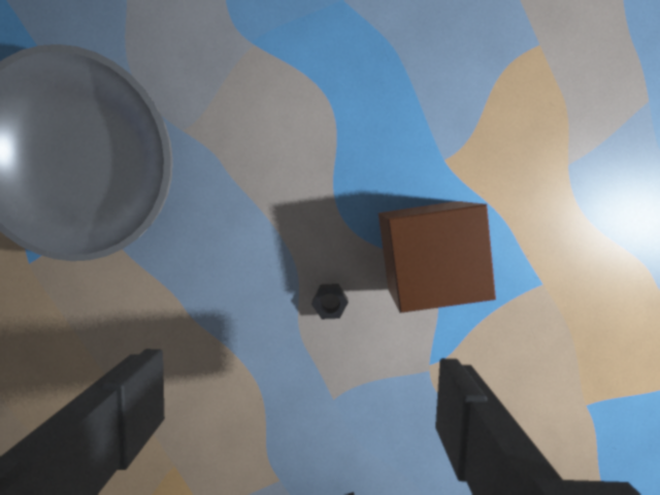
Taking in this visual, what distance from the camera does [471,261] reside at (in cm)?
16.3

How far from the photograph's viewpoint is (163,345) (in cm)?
21.3

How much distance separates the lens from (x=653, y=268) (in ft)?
0.664

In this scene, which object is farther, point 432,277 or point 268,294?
point 268,294

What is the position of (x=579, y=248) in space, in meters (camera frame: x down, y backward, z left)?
(0.000, -0.202, -0.125)

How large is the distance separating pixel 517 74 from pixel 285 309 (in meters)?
0.161

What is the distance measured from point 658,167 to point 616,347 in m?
0.092

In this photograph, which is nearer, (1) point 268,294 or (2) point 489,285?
(2) point 489,285

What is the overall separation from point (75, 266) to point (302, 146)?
0.133 m

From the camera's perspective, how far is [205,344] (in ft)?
0.698

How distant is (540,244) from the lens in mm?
202

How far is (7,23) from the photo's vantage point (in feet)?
0.627

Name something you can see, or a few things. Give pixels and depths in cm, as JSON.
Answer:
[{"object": "bowl", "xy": [78, 154], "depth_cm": 19.6}, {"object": "cube", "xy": [437, 255], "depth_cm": 16.3}, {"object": "nut", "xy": [330, 311], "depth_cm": 20.3}]

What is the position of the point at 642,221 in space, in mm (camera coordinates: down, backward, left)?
(-13, -199, -155)

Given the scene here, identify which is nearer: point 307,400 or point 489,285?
point 489,285

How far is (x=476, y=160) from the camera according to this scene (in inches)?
7.73

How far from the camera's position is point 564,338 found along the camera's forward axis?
0.684ft

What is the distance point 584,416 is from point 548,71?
0.584ft
